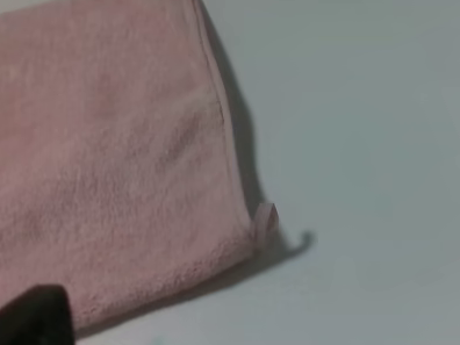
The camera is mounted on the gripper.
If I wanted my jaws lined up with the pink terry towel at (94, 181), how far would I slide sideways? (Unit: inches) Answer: Best guess: 5.5 in left.
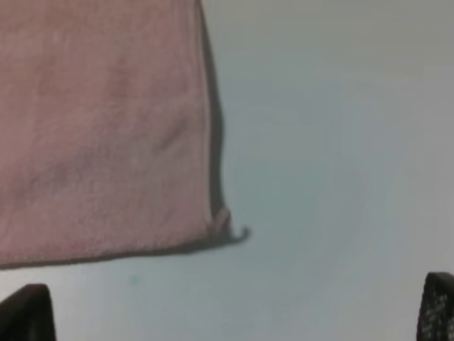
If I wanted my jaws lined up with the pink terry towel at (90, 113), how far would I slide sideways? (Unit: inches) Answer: Best guess: 4.6 in left.
